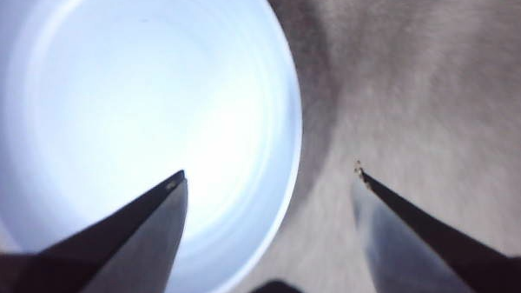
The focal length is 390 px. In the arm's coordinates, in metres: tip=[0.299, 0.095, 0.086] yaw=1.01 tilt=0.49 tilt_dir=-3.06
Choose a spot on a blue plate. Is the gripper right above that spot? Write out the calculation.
Blue plate: pixel (134, 97)
Spot straight below the gripper: (314, 168)
Offset right in the image ~ -0.101 m
Offset up in the image ~ 0.033 m
Image right, in the arm's axes = (cos(yaw), sin(yaw)) = (cos(1.01), sin(1.01)) = (0.532, 0.847)
Image up, in the arm's axes = (-sin(yaw), cos(yaw)) = (-0.847, 0.532)
Move = offset right * image right + offset up * image up = -0.101 * (0.532, 0.847) + 0.033 * (-0.847, 0.532) = (-0.082, -0.068) m
Target = tip + move = (0.299, 0.095) + (-0.082, -0.068) = (0.217, 0.027) m
Length of the move = sqrt((-0.082)**2 + (-0.068)**2) = 0.107 m
Lined up (within 0.02 m)? 0.107 >= 0.02, so no
